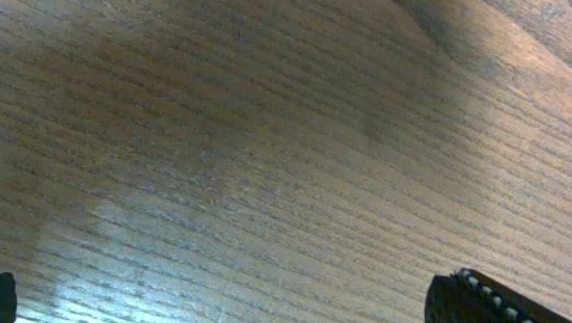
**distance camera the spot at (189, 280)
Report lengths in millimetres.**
129 mm

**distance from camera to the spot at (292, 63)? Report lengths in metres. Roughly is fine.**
0.13 m

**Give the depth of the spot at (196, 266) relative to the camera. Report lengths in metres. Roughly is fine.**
0.13 m

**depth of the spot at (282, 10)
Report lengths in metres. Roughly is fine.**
0.12 m

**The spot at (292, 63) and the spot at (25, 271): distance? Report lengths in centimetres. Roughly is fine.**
9 cm

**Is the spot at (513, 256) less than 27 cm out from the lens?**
Yes

